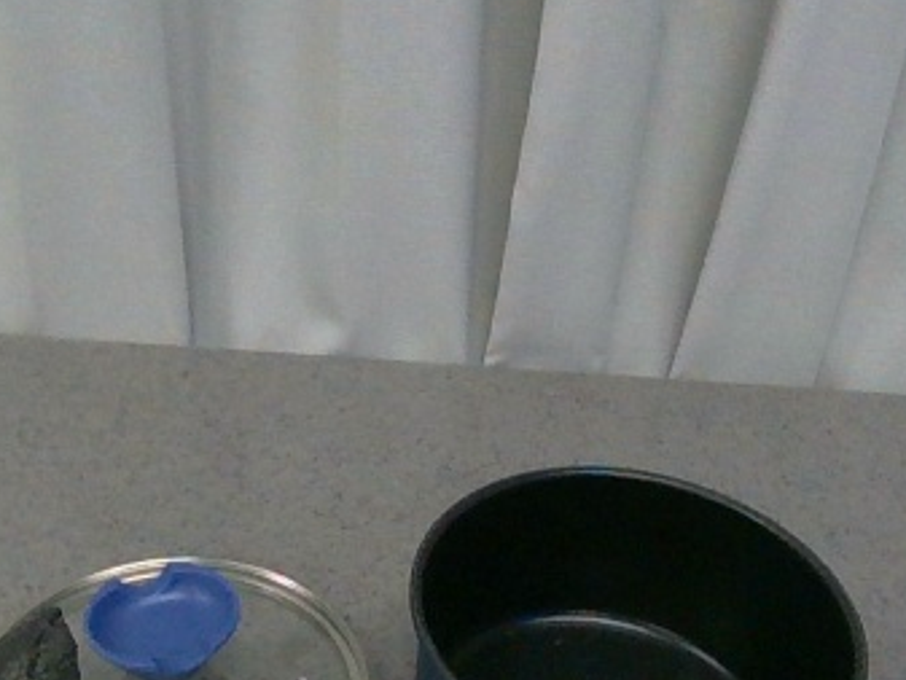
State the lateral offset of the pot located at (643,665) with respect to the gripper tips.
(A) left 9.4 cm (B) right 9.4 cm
B

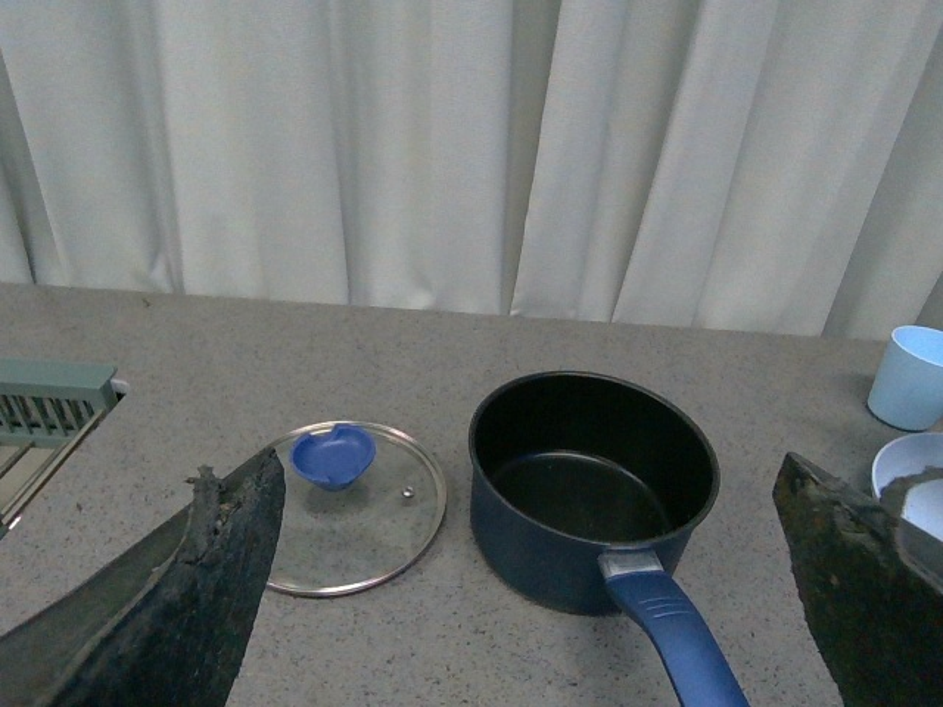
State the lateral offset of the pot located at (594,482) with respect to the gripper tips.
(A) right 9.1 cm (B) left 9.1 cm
A

